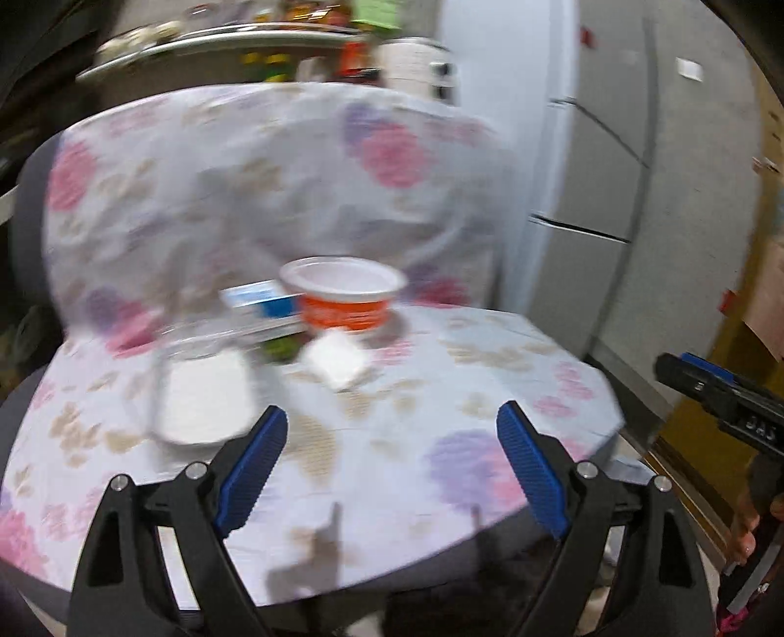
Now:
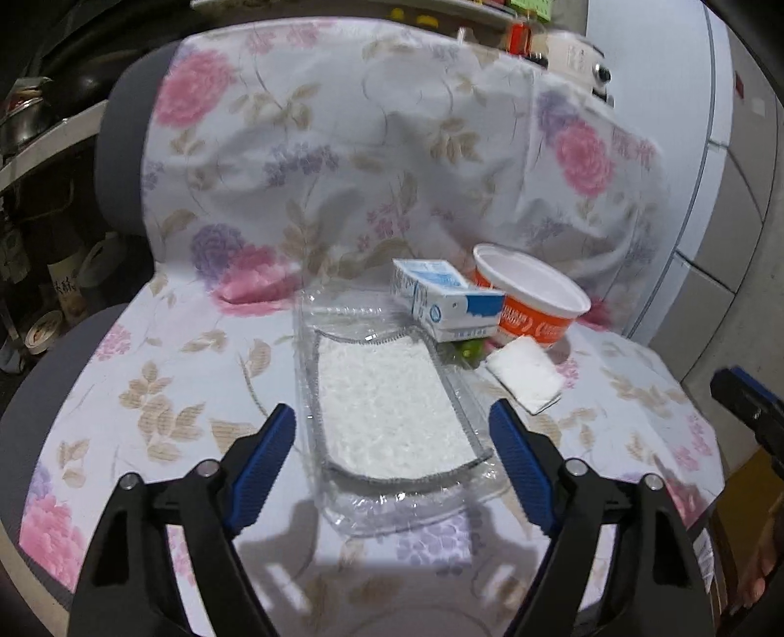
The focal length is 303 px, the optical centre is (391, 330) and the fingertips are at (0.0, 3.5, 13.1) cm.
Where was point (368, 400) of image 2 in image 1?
[194, 399]
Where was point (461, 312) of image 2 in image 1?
[253, 319]
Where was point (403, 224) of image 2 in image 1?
[232, 258]
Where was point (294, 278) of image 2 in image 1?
[160, 319]
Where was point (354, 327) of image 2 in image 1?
[197, 349]
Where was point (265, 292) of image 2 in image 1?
[142, 335]
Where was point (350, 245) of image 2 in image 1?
[195, 285]
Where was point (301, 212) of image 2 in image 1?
[155, 267]
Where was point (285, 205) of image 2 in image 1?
[143, 263]
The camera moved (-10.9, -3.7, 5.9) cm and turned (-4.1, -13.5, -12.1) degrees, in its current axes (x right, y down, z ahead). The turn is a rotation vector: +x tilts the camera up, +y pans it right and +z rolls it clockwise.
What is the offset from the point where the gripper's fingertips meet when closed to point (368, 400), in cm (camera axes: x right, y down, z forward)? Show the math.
Same point in image 1: (194, 399)
Lens distortion: too large to triangulate
Depth ~ 21.9 cm
Right of the camera = (x - centre x) * depth / focal length = (368 - 391) * 21.9 / 303 = -1.7 cm
Down from the camera = (y - centre y) * depth / focal length = (400 - 330) * 21.9 / 303 = 5.1 cm
From the fingertips = (right, down, depth) - fingertips = (-1.7, 5.1, 21.9) - (0.0, 3.5, 13.1) = (-1.7, 1.6, 8.8) cm
Would the fingertips close on that exact spot? no
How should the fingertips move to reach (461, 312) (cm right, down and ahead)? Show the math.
Same point in image 1: (253, 319)
Lens distortion: too large to triangulate
Depth ~ 23.2 cm
Right of the camera = (x - centre x) * depth / focal length = (461 - 391) * 23.2 / 303 = 5.4 cm
Down from the camera = (y - centre y) * depth / focal length = (312 - 330) * 23.2 / 303 = -1.4 cm
From the fingertips = (right, down, depth) - fingertips = (5.4, -1.4, 23.2) - (0.0, 3.5, 13.1) = (5.4, -4.9, 10.1) cm
Would the fingertips close on that exact spot? no
